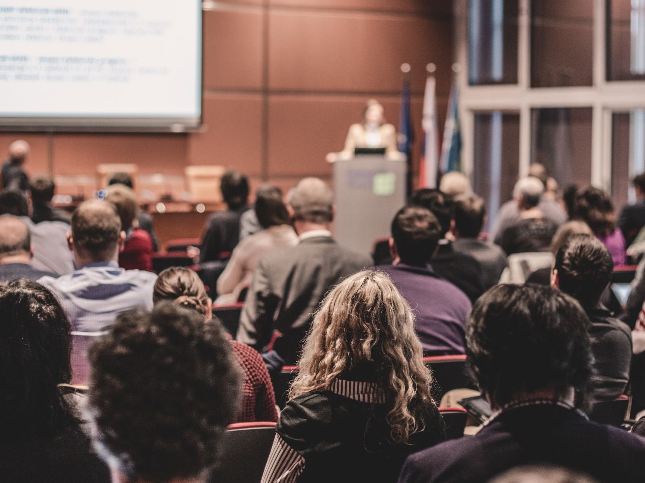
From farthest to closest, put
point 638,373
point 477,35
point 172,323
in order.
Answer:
point 477,35 → point 638,373 → point 172,323

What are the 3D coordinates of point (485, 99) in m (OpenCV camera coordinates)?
(2.00, -1.75, 11.18)

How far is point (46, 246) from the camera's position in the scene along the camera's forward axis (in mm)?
5404

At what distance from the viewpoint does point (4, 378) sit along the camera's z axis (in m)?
1.84

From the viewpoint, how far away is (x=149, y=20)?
9.62 metres

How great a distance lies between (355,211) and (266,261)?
4382 mm

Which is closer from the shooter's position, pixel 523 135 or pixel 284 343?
pixel 284 343

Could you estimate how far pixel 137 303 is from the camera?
140 inches

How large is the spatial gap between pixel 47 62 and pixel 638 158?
625 centimetres

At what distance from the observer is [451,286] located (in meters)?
3.79

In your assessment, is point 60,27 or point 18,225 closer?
point 18,225

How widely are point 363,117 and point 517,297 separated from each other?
933 centimetres

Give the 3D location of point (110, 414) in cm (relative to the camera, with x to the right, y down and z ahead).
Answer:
(-29, 23, 123)

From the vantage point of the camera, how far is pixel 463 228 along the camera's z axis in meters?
5.17

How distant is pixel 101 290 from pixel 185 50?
6784 mm

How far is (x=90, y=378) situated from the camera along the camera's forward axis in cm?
126

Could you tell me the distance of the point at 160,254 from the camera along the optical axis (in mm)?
6083

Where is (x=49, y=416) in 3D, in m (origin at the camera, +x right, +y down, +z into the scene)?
(-0.55, 0.35, 1.84)

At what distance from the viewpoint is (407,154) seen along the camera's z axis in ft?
34.8

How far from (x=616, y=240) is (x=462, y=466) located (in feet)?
14.4

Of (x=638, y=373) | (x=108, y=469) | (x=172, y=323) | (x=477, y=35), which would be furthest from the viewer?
(x=477, y=35)

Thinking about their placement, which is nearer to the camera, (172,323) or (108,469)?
(172,323)

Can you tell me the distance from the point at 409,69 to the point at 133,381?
33.6ft
